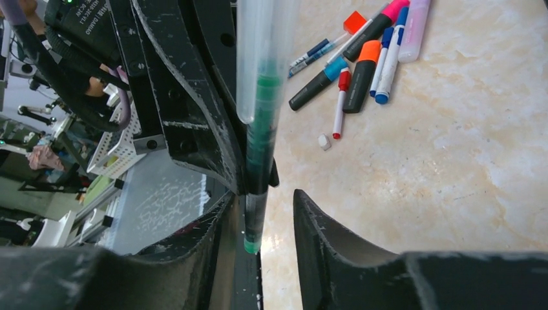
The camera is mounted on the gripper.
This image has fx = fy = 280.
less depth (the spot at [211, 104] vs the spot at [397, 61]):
spot at [211, 104]
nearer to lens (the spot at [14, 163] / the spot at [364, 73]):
spot at [364, 73]
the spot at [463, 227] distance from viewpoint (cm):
23
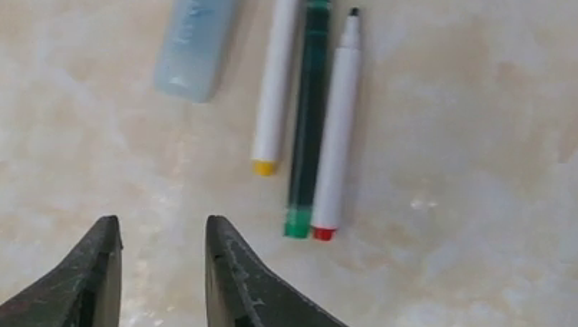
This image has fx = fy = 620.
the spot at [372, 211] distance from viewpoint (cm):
24
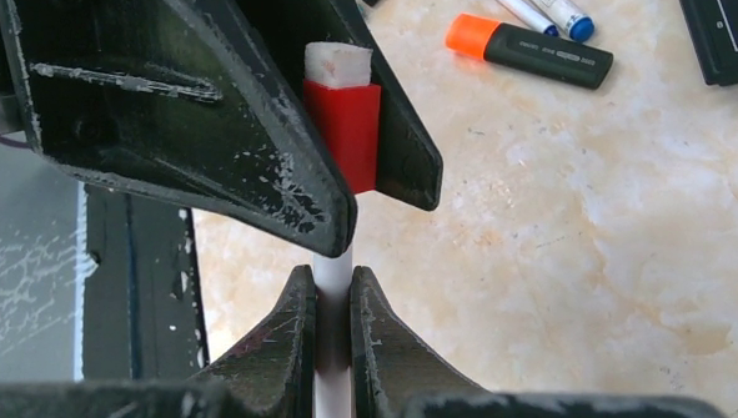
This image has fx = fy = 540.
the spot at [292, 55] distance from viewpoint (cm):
13
